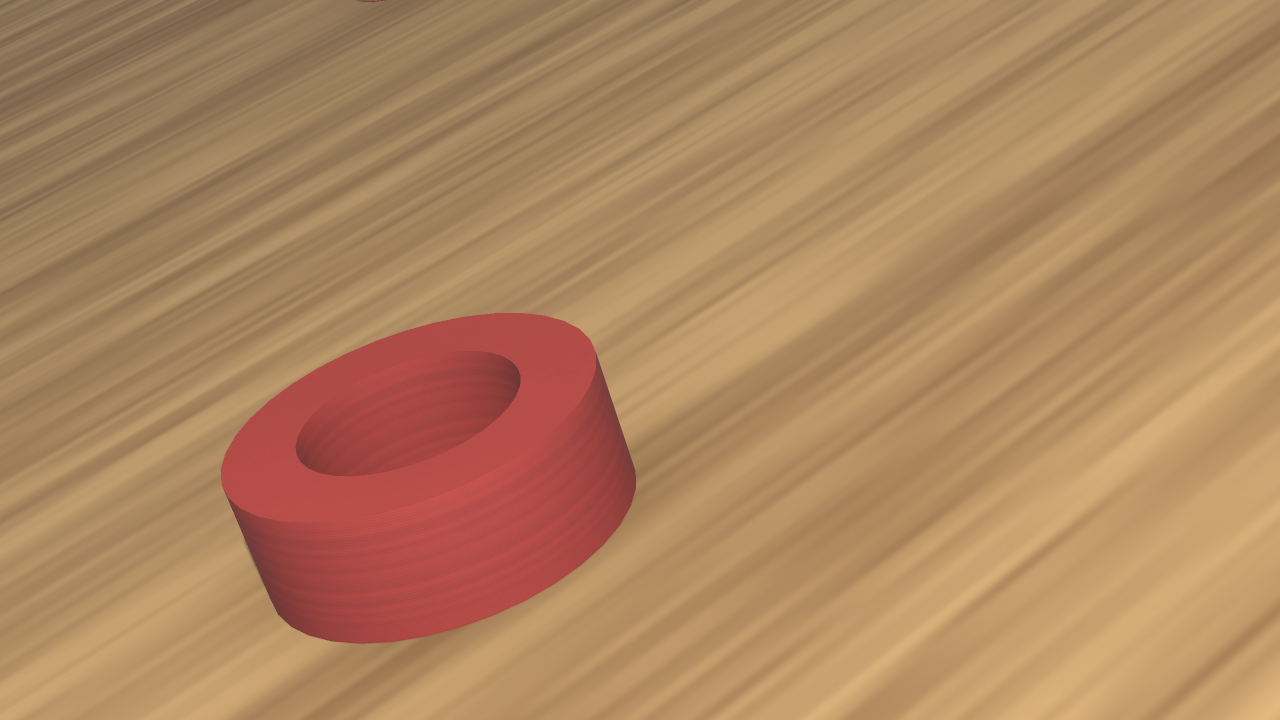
**What distance is the spot at (484, 553) from the camera at?**
Approximately 30 cm

**Please report the distance between the lens and the spot at (243, 438).**
Approximately 33 cm

**Say the depth of the spot at (473, 445).**
Approximately 30 cm

**How far from the camera would you say the spot at (445, 392) is?**
Approximately 33 cm

